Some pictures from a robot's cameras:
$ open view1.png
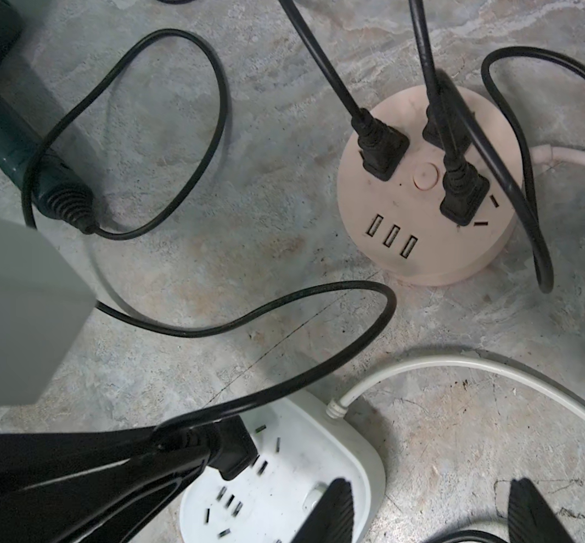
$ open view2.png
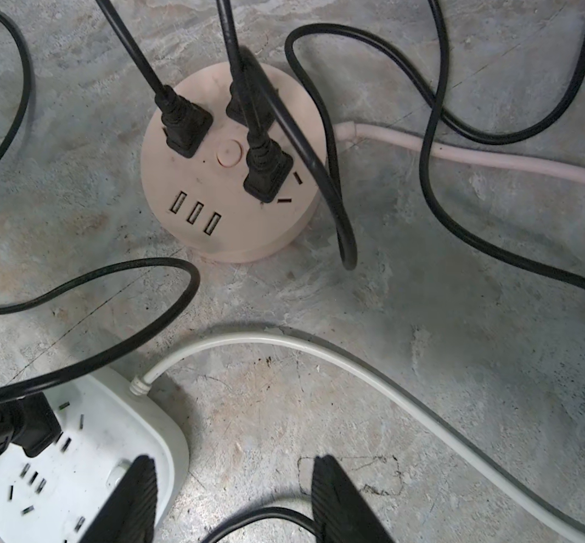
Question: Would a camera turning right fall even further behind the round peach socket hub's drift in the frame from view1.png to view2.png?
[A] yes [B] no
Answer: A

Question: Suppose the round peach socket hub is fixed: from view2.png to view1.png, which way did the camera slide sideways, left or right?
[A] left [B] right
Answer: A

